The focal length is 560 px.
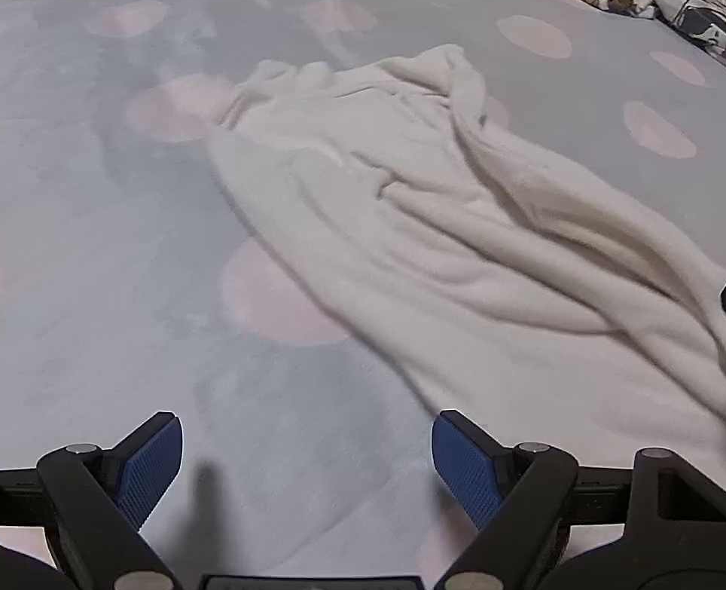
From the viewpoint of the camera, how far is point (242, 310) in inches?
9.19

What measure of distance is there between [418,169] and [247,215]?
0.093 m

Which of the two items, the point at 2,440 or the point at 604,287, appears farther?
the point at 604,287

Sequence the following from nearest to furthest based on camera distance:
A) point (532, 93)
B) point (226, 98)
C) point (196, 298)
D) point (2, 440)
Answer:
point (2, 440) → point (196, 298) → point (226, 98) → point (532, 93)

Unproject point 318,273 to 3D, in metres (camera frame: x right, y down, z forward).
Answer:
(-0.019, -0.009, 0.245)

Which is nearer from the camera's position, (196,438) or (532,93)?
(196,438)

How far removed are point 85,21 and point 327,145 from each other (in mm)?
263

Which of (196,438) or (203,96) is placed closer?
(196,438)

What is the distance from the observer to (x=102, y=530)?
0.069 metres

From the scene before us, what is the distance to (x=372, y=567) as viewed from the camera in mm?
176

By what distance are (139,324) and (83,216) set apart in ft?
0.245

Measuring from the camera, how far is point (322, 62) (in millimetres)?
357

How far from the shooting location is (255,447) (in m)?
0.197

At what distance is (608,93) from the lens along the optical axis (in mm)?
429

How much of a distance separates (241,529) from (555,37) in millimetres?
505

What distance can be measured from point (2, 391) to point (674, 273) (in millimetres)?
290

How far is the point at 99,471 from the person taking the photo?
97 millimetres

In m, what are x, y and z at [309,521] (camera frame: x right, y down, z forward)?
(-0.017, 0.078, 0.183)

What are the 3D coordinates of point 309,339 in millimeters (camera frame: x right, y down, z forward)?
(-22, 18, 230)

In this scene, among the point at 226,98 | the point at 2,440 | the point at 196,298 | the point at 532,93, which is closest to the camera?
the point at 2,440

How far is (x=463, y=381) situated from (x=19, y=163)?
0.261 m

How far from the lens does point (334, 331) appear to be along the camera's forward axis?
23.4 centimetres

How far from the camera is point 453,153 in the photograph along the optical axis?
301 mm
